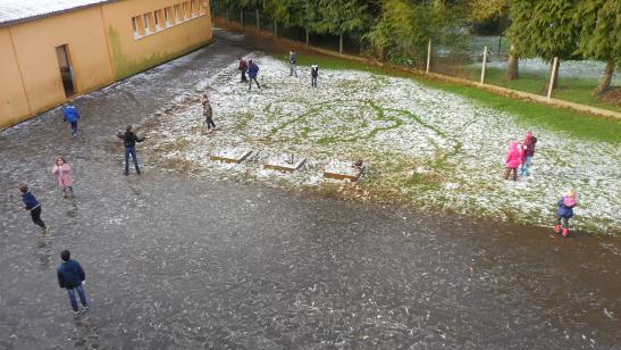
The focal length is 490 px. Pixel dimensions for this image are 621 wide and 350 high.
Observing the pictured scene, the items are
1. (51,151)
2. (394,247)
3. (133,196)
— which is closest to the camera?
(394,247)

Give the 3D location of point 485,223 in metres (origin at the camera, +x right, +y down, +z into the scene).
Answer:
(4.79, 1.32, 13.60)

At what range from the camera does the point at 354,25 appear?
105 feet

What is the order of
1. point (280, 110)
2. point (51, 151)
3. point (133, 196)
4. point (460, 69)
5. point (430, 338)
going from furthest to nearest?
point (460, 69) > point (280, 110) > point (51, 151) > point (133, 196) > point (430, 338)

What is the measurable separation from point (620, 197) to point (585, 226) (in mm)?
2464

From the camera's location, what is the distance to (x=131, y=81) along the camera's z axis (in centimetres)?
2784

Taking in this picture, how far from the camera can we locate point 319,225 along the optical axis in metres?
13.6

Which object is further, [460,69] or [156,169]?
[460,69]

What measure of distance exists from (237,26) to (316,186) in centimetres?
3439

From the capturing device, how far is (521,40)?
24459 mm

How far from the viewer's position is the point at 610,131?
789 inches

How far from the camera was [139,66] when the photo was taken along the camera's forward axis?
29562mm

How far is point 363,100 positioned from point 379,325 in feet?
52.9

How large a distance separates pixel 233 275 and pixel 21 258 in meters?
5.34

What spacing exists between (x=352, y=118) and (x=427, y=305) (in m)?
12.7

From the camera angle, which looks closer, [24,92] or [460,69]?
[24,92]

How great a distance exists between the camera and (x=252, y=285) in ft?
36.3

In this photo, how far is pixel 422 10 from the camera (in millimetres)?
28282

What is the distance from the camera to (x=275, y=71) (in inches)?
1192

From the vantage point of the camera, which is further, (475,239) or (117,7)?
(117,7)

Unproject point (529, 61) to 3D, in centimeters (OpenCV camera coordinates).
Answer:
(1439, -742, 3272)

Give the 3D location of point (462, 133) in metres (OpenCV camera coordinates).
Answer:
(6.10, -1.66, 19.94)

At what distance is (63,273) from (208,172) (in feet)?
25.2
